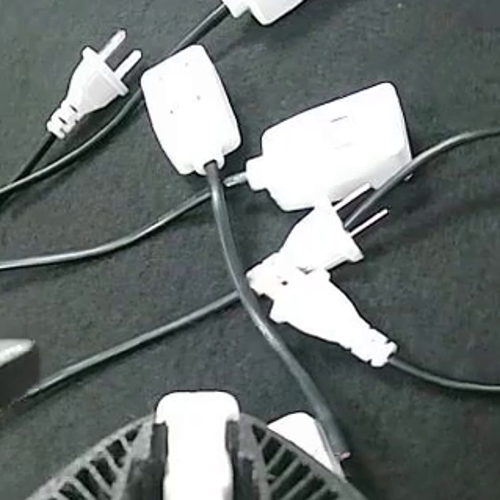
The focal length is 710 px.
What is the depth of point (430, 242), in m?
0.236
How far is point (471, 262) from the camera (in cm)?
22.8
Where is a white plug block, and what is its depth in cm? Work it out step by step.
Location: (193, 116)
Edges: (154, 126), (227, 99)
Span in pixels = sqrt((227 - 154)^2 + (126 - 99)^2) = 78 px
True span: about 3.2 cm
Depth = focal length * true span / span in pixels = 710 * 3.2 / 78 = 29.1 cm
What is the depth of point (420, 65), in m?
0.263
